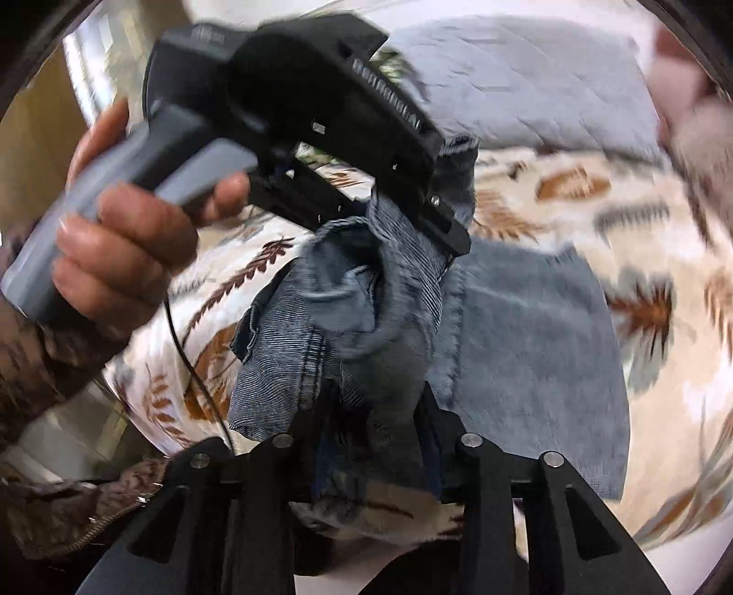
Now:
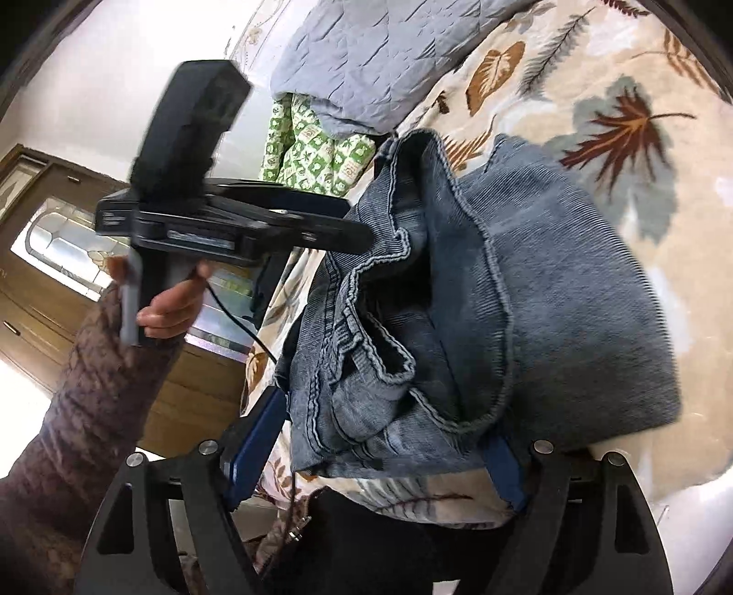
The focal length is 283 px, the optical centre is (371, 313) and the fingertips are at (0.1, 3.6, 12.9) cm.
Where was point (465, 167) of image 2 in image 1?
[518, 239]
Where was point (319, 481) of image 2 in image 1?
[211, 425]
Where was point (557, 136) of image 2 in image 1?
[606, 279]
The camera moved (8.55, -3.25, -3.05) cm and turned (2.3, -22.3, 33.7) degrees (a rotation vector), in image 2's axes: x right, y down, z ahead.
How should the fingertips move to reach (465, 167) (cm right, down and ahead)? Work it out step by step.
Match in image 1: (518, 239)
Lens distortion: significant, but it mostly cancels in the depth
With the camera's turn undone = (518, 239) rotated by (-2.3, 22.3, -33.7) degrees = (596, 106)
Parallax in x = 596 − 465 = 131 px
Pixels from centre = 596 − 371 = 225 px
Depth = (focal length × move right − pixels from centre × move ahead) / parallax = (283 × 8.55 − 225 × (-3.05)) / 131 = (2419.65 − (-686.25)) / 131 = 3105.9 / 131 = 23.7 cm
Right of the camera ≈ 9.1 cm
Down from the camera ≈ -14.1 cm
Offset = (right, down, depth) − fingertips = (9.1, -14.1, 23.7) − (0.1, 3.6, 12.9) = (9.0, -17.7, 10.8) cm
Between the fingers? no
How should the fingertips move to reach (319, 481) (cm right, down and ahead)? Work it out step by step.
Match in image 1: (211, 425)
Lens distortion: significant, but it mostly cancels in the depth
With the camera's turn undone = (211, 425) rotated by (-2.3, 22.3, -33.7) degrees = (411, 464)
Parallax in x = 411 − 319 = 92 px
Pixels from centre = 411 − 371 = 40 px
Depth = (focal length × move right − pixels from centre × move ahead) / parallax = (283 × 8.55 − 40 × (-3.05)) / 92 = (2419.65 − (-122)) / 92 = 2541.65 / 92 = 27.6 cm
Right of the camera ≈ -5.9 cm
Down from the camera ≈ 19.0 cm
Offset = (right, down, depth) − fingertips = (-5.9, 19.0, 27.6) − (0.1, 3.6, 12.9) = (-6.0, 15.4, 14.7) cm
Between the fingers? no
